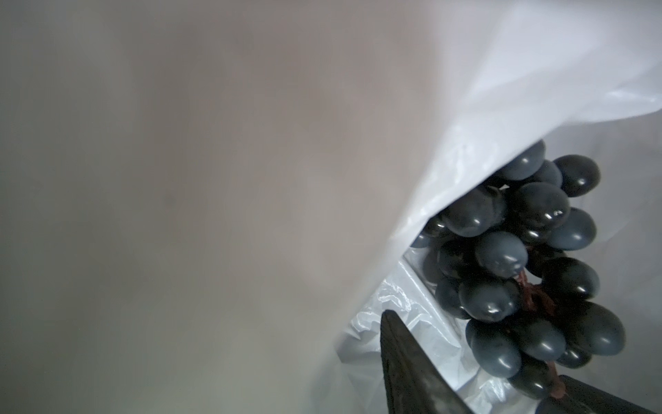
(1) delta depth pixel (461, 335) vs pixel (576, 269)?
[A] 20.2 cm [B] 10.7 cm [C] 5.7 cm [D] 3.0 cm
Solution: D
(2) Which is nearer to us in this shot, pixel (530, 169) or pixel (342, 334)?
[A] pixel (342, 334) [B] pixel (530, 169)
Solution: B
(3) Measure the straight-line distance from pixel (342, 334) to pixel (488, 211).
[A] 8.8 cm [B] 3.8 cm [C] 13.4 cm [D] 5.8 cm
Solution: A
(4) Tell me the distance between pixel (461, 335) and pixel (530, 169).
[A] 9.0 cm [B] 4.3 cm
Solution: A
(5) What's the distance to pixel (591, 278) from the camera position?
[A] 5.0 cm [B] 9.6 cm
Solution: B
(6) depth from camera for pixel (509, 350)
[A] 5.0 cm [B] 9.9 cm
Solution: B
(7) Is pixel (488, 211) less than 3.6 cm out from the lens?
[A] No [B] Yes
Solution: A
(8) Calculate the distance from pixel (591, 278) to pixel (509, 350).
[A] 2.7 cm [B] 4.3 cm [C] 6.9 cm
Solution: B
